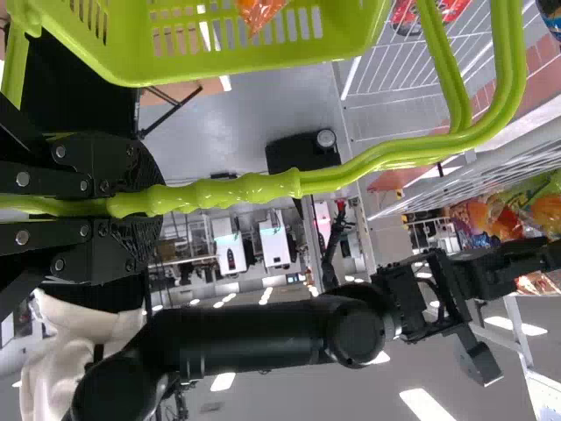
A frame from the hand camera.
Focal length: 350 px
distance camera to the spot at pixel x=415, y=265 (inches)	20
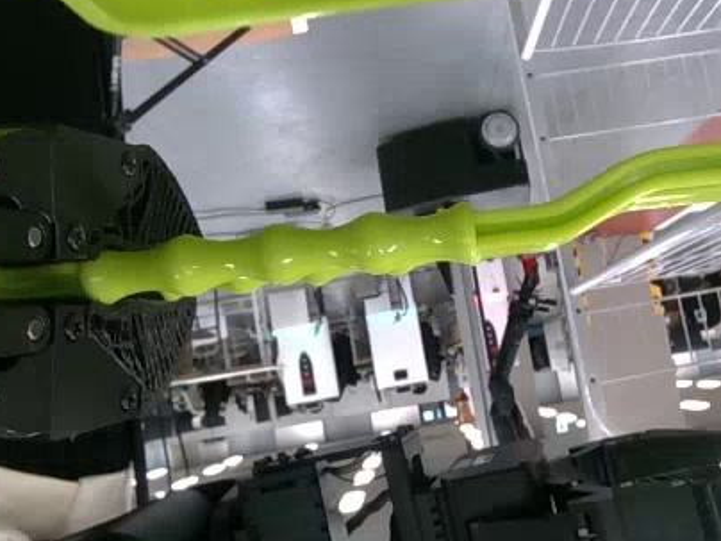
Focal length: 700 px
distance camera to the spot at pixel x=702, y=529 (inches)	11
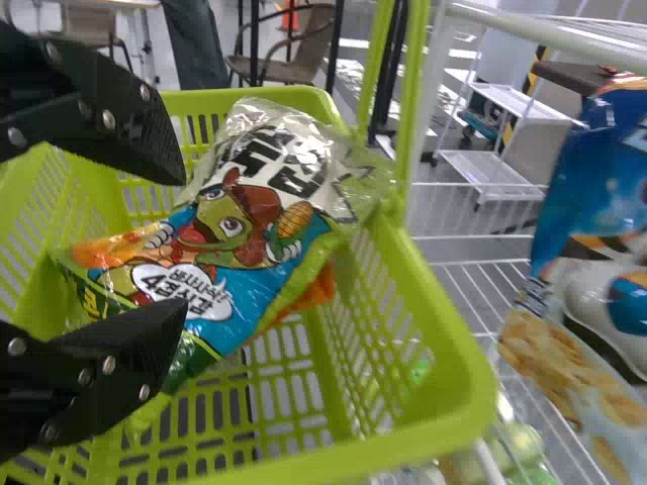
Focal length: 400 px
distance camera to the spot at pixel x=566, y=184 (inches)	14
